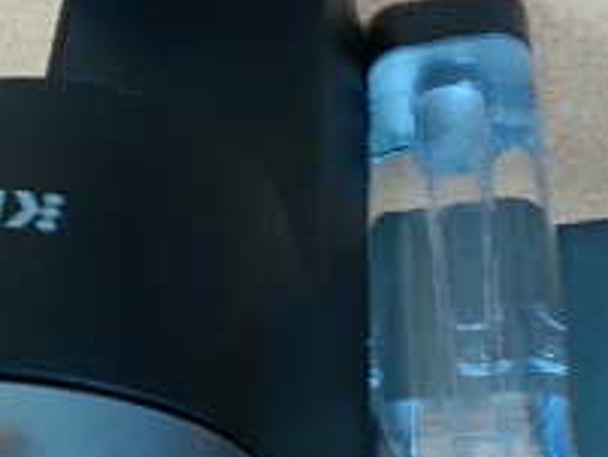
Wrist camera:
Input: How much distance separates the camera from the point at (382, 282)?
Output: 383 millimeters
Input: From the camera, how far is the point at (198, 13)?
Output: 383 millimeters
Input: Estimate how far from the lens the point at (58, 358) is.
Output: 183 millimeters
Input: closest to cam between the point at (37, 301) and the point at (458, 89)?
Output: The point at (37, 301)
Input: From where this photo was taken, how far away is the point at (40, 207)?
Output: 200 millimeters
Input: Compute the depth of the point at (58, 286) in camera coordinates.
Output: 191 millimeters
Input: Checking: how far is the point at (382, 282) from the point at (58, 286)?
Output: 209 millimeters
